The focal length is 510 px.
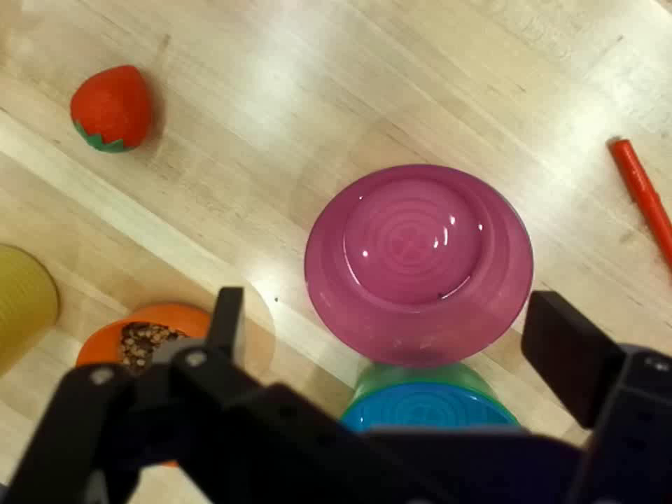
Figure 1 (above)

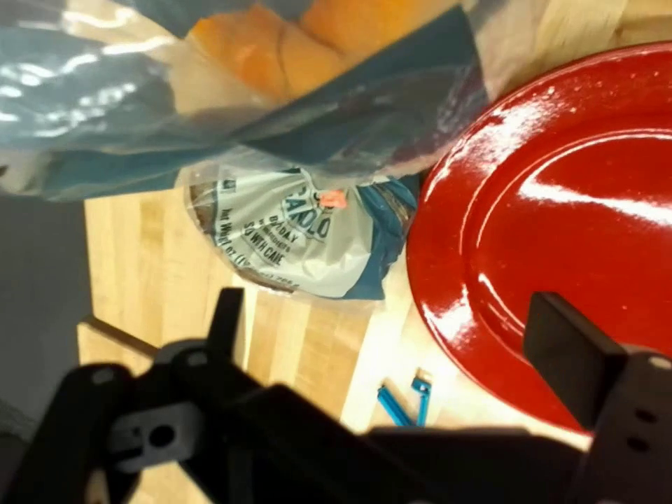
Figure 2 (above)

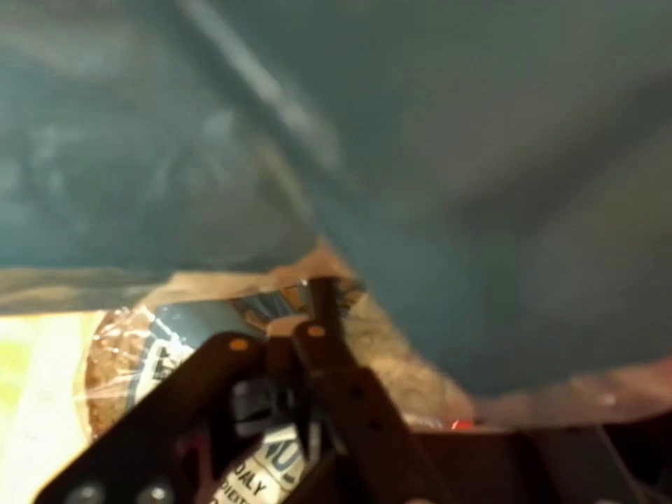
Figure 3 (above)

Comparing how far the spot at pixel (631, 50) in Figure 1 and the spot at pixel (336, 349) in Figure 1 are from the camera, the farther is the spot at pixel (336, 349) in Figure 1.
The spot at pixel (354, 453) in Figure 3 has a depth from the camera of 79 mm.
